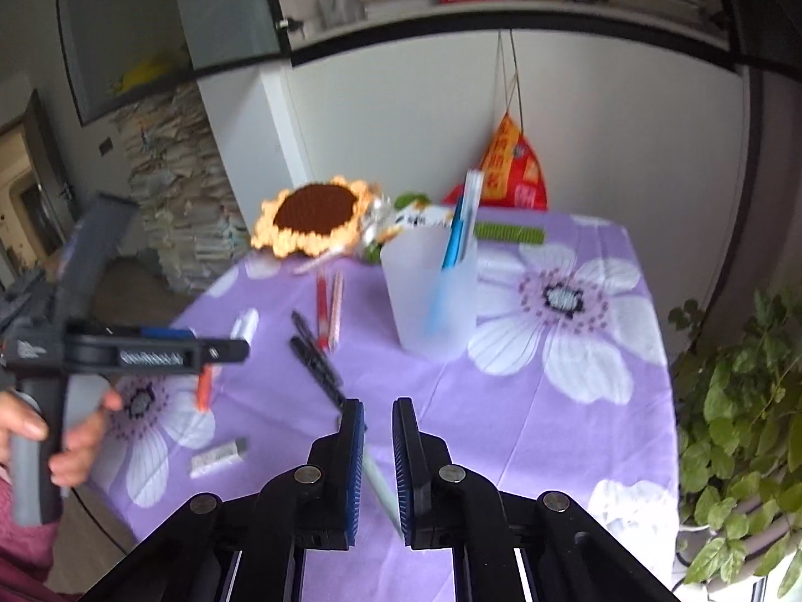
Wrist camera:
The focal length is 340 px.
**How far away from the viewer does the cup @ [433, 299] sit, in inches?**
9.7 in from the camera.

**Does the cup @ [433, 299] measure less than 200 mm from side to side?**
yep

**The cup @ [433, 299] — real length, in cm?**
It's about 11.2 cm long.

